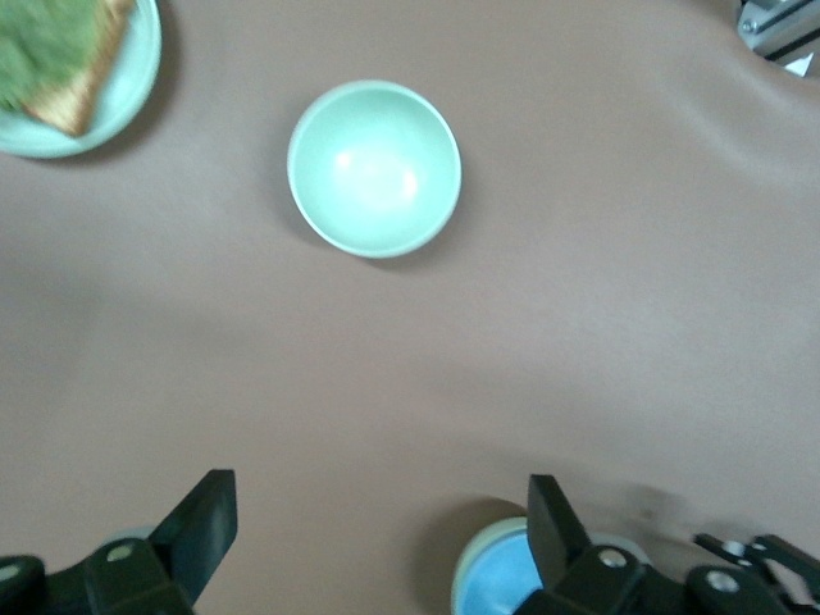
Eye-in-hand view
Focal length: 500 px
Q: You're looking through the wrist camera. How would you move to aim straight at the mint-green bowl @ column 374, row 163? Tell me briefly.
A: Translate 0.024 m left and 0.169 m up.
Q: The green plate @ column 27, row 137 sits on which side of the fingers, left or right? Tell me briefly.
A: My answer: left.
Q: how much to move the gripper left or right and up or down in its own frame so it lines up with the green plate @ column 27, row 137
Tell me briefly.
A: Move the gripper 0.310 m left and 0.185 m up.
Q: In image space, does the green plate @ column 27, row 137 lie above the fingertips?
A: Yes.
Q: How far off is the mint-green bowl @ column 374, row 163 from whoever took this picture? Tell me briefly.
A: Maybe 0.433 m.
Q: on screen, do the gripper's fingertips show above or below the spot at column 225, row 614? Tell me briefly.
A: The gripper's fingertips appear above the spot at column 225, row 614 in the shot.
